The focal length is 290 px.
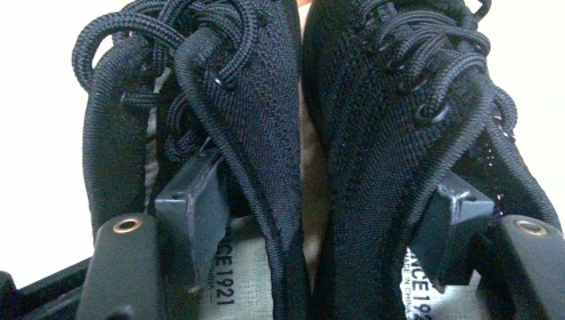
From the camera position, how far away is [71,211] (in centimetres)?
17.5

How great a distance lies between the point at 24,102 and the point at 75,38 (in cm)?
5.6

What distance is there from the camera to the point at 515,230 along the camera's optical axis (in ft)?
0.21

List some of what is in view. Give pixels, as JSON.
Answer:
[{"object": "knit uppers", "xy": [267, 120]}, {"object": "loose laces", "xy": [167, 40]}]

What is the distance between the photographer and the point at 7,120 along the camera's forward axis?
19.0 cm

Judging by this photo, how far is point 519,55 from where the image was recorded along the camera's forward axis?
203 millimetres

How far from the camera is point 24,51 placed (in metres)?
0.20

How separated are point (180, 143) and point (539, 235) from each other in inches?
3.94

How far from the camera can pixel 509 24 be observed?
0.687 feet

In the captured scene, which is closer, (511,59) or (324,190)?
(324,190)

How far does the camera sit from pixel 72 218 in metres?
0.17

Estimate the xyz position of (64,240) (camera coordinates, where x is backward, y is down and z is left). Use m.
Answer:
(-0.171, 0.048, 0.130)

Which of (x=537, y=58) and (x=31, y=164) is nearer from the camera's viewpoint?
(x=31, y=164)

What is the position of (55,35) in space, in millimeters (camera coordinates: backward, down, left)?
(-206, -90, 163)

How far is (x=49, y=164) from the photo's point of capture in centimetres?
18.2

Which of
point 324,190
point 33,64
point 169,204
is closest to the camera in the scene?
point 169,204

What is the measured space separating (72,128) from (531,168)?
0.977ft

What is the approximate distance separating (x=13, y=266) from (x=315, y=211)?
0.18 metres
